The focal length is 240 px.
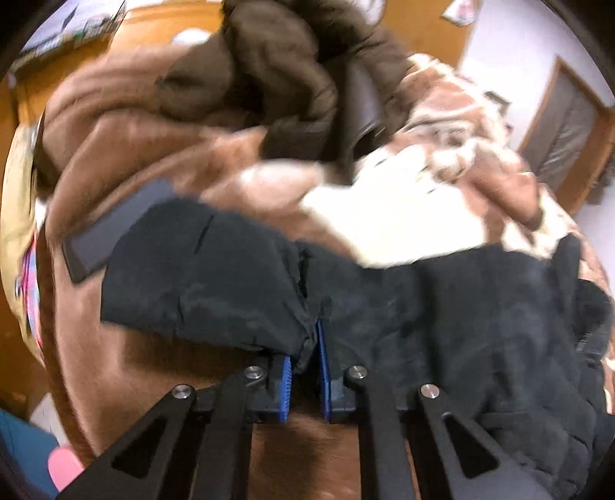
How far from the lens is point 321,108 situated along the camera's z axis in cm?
30.8

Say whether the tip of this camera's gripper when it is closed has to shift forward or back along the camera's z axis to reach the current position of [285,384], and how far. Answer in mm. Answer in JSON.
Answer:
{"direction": "back", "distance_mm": 56}

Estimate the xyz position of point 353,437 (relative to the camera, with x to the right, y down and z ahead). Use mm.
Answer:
(33, 118, 128)

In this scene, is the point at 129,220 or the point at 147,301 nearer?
the point at 147,301

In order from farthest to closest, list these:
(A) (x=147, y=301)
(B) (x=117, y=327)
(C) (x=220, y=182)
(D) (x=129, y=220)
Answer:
(C) (x=220, y=182)
(D) (x=129, y=220)
(B) (x=117, y=327)
(A) (x=147, y=301)

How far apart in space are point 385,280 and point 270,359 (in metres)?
0.12

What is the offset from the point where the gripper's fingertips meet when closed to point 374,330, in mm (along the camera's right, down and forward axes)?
(47, 9, 19)

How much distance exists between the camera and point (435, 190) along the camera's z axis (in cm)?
35.3

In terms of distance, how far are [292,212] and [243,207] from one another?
0.06m

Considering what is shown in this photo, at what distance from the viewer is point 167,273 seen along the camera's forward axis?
0.11 metres

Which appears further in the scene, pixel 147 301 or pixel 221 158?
pixel 221 158

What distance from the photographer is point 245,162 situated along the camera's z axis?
0.31m

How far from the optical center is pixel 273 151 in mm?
339

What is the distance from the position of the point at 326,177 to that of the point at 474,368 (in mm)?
284

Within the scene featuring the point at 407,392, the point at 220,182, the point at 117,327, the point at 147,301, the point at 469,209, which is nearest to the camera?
the point at 407,392

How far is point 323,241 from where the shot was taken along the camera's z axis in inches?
9.99

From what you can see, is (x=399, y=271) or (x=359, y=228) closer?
(x=399, y=271)

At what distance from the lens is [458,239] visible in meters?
0.30

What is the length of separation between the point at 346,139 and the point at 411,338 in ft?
0.86

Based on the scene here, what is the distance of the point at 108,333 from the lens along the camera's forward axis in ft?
0.46

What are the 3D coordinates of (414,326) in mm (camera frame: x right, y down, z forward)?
(79, 44, 152)

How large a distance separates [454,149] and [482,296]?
0.42 metres

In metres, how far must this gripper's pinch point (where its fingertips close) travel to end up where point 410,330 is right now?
0.08

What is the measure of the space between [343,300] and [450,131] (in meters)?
0.52

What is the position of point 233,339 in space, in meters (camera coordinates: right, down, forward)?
(-0.031, 0.033, 0.098)

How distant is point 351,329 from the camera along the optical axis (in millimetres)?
142

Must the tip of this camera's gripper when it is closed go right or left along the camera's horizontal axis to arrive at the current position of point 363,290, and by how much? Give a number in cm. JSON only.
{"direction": "right", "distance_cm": 4.2}
